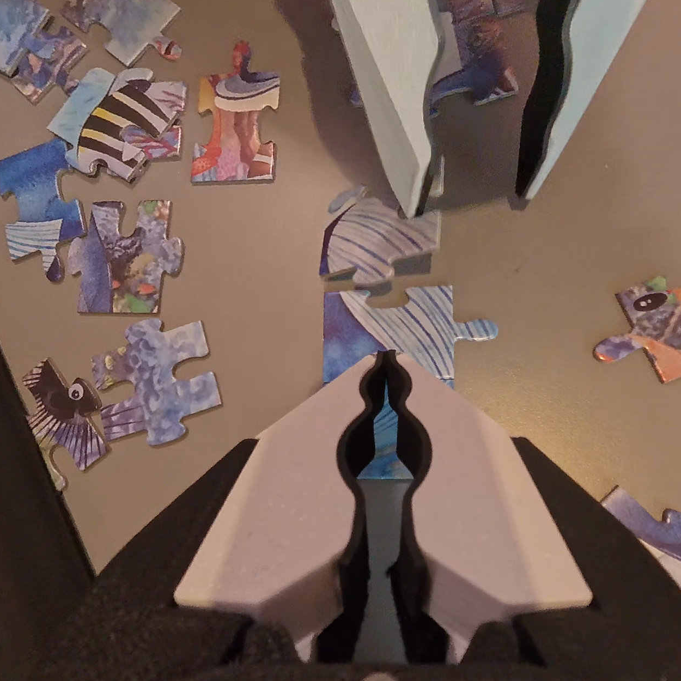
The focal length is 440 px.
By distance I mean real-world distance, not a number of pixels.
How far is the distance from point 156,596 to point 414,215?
0.410ft

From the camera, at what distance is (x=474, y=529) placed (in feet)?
0.23

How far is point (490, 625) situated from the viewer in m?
0.05

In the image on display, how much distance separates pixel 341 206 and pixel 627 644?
0.16m

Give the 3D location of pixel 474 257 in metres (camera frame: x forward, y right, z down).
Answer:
(0.159, 0.050, -0.028)

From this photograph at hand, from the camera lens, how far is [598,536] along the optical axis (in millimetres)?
65

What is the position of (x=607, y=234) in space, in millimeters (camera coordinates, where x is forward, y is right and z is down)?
(151, 94, -36)

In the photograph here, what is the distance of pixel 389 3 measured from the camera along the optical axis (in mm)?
105

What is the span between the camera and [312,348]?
0.17 meters

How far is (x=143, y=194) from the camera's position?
0.20 metres

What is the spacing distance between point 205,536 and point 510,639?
0.05 m

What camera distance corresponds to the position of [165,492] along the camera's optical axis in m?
0.16

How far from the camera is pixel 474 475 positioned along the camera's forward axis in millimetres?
81

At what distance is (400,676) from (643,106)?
0.643ft

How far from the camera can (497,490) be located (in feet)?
0.25

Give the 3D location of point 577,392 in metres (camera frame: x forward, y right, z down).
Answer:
(0.139, 0.081, 0.018)
